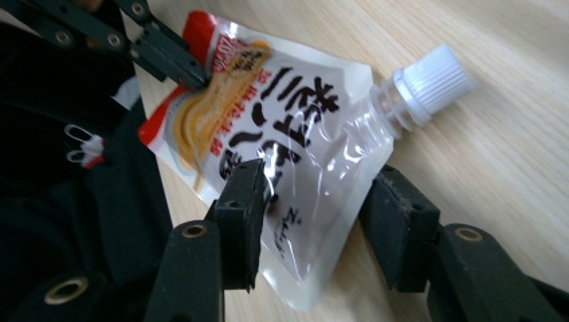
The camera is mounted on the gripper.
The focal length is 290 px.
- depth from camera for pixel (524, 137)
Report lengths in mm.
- Roughly 90 mm.
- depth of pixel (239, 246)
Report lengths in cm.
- Roughly 7.0 cm.
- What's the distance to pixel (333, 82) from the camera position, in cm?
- Roughly 10.4 cm.
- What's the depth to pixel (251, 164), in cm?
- Roughly 9.3 cm.
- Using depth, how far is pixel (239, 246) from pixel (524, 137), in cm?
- Roughly 9.2 cm.
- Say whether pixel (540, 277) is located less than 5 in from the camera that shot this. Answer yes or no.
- Yes.
